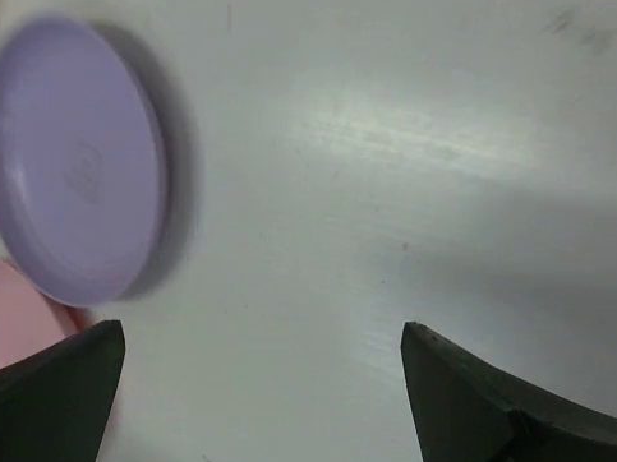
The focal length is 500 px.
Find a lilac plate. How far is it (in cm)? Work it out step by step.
Position in the image: (70, 148)
Endpoints: (53, 17), (90, 303)
Span in pixels = √((90 - 53)² + (303 - 17)²) = 288 px
Actual span ≈ 19.8 cm
Distance = focal length × actual span / span in pixels = 500 × 19.8 / 288 = 34.4 cm
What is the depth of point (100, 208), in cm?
36.5
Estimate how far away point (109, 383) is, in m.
0.14
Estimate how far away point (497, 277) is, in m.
0.23
